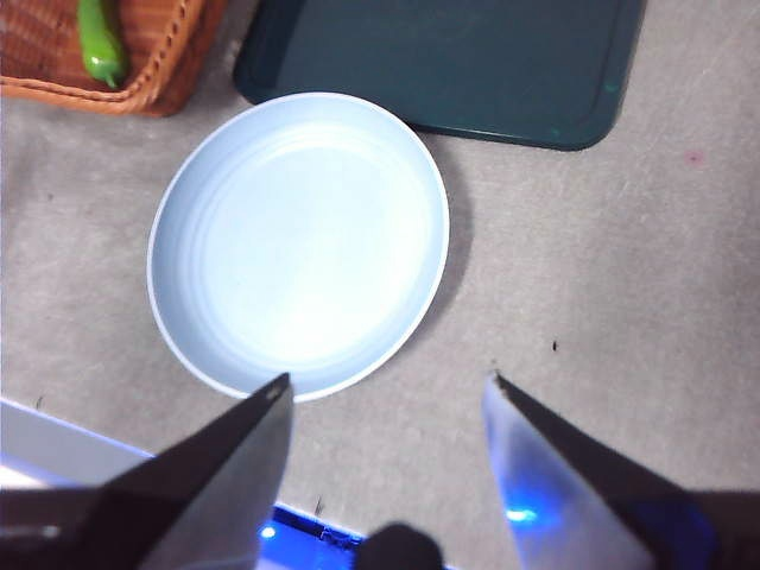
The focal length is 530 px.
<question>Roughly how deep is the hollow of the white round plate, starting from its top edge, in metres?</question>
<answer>0.025</answer>
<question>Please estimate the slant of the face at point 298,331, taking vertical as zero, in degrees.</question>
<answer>89</answer>
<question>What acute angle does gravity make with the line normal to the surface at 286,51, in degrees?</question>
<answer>2</answer>
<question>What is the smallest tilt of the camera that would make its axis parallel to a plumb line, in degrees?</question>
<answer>21</answer>
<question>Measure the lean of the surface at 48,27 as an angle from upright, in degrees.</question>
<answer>21</answer>
